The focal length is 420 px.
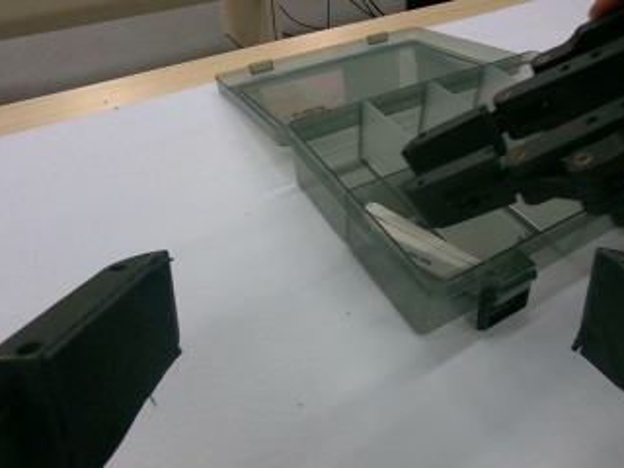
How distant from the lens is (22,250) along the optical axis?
0.778 feet

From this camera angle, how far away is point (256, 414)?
169 millimetres

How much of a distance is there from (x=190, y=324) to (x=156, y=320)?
12.2cm

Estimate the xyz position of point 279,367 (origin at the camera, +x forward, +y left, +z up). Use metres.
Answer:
(0.183, 0.013, -0.057)

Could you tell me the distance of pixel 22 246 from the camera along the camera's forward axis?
239 millimetres

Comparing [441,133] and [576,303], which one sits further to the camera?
[576,303]

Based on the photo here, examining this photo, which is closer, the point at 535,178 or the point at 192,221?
the point at 535,178

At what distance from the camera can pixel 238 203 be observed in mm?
256

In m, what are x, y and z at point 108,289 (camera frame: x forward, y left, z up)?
(0.075, 0.035, -0.010)

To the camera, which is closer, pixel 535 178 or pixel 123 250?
pixel 535 178

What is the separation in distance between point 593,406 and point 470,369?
5.0cm

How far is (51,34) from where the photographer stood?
2181mm

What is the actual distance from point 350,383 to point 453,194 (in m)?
0.088

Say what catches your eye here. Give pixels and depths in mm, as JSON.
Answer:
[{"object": "strip", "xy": [420, 240], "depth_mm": 197}]

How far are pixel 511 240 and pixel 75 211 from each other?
0.239 meters

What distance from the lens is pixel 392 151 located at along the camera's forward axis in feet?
0.773

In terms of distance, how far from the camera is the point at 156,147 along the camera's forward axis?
30.1cm

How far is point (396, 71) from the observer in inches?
14.15
